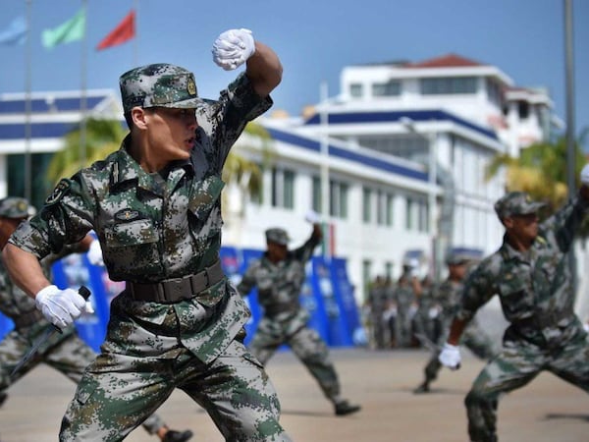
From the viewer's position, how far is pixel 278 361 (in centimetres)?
2911

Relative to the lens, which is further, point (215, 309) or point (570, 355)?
point (570, 355)

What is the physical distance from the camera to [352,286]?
39604 mm

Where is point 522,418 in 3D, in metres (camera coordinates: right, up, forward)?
(2.29, -1.99, 13.86)

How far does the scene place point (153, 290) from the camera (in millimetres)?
5759

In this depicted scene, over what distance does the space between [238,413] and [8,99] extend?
51409mm

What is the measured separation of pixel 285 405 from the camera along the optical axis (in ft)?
52.7

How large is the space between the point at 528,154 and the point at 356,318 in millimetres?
25488

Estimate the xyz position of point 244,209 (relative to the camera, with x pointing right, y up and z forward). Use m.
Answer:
(-1.68, 0.38, 46.54)

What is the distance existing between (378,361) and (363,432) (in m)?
16.7

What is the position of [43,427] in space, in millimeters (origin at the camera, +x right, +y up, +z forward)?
(-2343, -1930, 12792)

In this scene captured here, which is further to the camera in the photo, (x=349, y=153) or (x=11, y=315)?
(x=349, y=153)

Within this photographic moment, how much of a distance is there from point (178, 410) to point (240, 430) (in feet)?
31.4

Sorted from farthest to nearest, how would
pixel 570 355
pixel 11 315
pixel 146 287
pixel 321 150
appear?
pixel 321 150 → pixel 11 315 → pixel 570 355 → pixel 146 287

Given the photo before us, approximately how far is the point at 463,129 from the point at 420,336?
62732 mm

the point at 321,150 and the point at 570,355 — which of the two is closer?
the point at 570,355

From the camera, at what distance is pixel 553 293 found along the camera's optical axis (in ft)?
31.9

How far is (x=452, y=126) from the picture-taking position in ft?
252

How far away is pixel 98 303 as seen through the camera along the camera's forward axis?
84.9 feet

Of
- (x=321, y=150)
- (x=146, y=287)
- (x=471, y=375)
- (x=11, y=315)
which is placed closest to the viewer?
(x=146, y=287)

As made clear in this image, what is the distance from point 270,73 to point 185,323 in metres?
1.14

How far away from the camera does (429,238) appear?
70527 millimetres

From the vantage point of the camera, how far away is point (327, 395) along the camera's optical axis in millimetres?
14244
